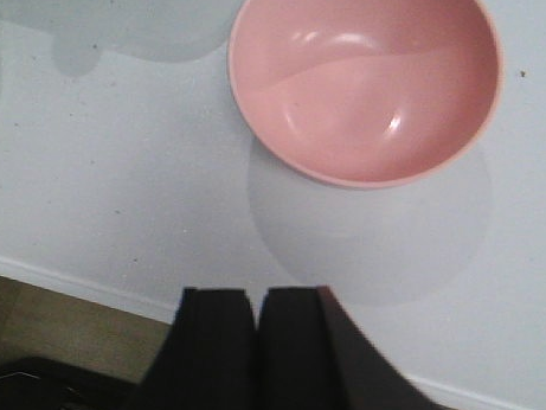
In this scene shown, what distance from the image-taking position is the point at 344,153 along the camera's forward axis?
33.0cm

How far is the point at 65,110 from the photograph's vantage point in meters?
0.341

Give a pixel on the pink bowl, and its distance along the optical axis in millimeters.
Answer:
(367,59), 345 millimeters

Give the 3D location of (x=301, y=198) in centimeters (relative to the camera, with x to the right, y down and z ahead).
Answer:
(1.6, -0.4, 33.4)

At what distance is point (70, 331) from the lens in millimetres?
1060

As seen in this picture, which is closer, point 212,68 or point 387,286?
point 387,286

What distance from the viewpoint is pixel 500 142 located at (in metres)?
0.342

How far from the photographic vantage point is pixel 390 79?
34.2cm

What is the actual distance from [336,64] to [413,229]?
4.12 inches

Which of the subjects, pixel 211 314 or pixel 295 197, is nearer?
pixel 211 314

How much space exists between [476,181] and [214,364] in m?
0.281

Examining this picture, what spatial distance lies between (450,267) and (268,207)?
0.104m

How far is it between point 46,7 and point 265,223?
19.4 cm

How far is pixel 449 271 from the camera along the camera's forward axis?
324mm

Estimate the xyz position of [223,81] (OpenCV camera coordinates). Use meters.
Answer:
(-0.030, -0.075, 0.350)

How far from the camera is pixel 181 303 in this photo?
0.102m

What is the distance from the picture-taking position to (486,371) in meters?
0.312

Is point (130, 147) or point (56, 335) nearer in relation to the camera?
point (130, 147)
